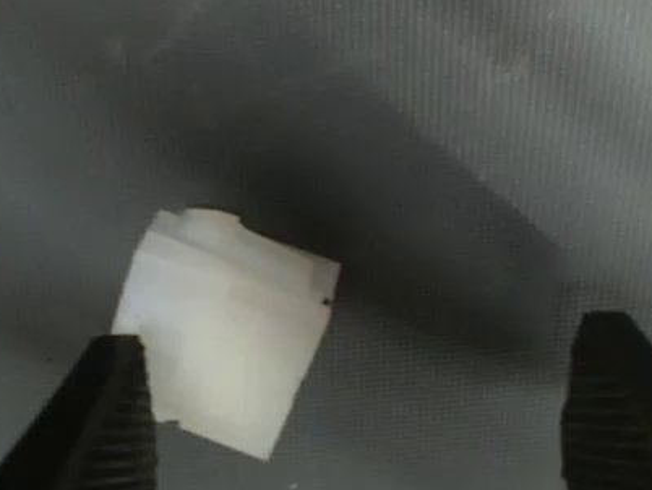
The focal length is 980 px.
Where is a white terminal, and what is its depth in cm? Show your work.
Position in the image: (227, 305)
Edge pixels: (175, 421), (254, 234)
Apparent size = √((254 - 175)² + (421 - 234)²) = 203 px
True size ≈ 2.6 cm
Depth = focal length × true size / apparent size = 980 × 2.6 / 203 = 12.6 cm
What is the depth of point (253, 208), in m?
0.121
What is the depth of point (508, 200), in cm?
11.8
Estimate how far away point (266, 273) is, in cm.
11.7
